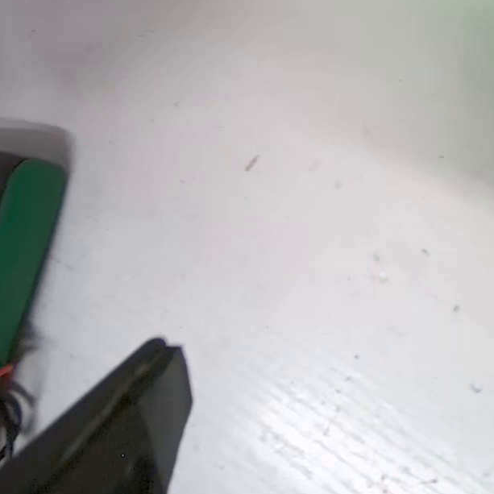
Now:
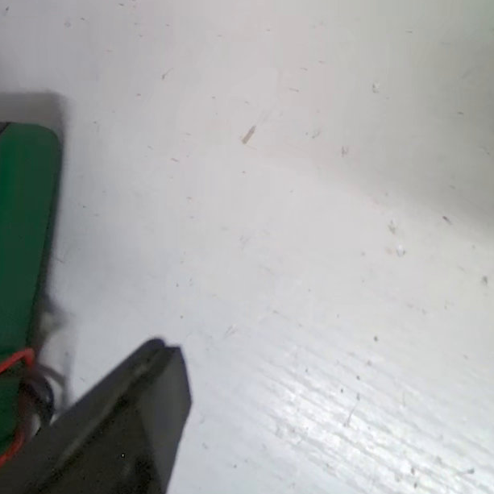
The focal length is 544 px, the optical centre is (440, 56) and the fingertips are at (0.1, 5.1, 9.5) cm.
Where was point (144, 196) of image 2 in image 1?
[146, 218]
